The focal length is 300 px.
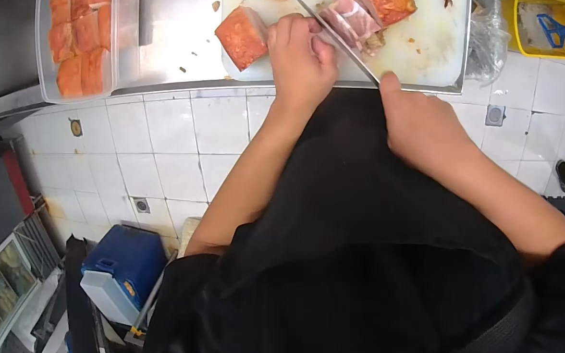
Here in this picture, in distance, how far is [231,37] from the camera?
371mm

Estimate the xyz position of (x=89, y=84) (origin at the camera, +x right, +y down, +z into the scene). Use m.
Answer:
(-0.382, -0.164, 0.462)

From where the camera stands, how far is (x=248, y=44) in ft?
1.21

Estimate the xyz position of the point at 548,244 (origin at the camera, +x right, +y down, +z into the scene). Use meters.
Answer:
(0.271, 0.079, 0.209)

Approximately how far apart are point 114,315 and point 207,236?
145.8cm

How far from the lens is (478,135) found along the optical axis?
1264 millimetres

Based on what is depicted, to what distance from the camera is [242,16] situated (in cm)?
35.5

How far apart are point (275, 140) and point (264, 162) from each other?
3.2 cm

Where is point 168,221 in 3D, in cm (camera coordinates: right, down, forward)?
(-74.1, 28.9, 179.6)

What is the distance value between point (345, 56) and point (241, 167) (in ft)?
0.68

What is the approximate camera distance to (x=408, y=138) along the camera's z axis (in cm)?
27.9

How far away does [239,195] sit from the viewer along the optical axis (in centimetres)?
37.8

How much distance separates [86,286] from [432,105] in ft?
6.03

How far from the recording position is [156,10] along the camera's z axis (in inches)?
17.79

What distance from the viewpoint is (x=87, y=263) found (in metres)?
1.45

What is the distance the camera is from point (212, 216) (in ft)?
1.24
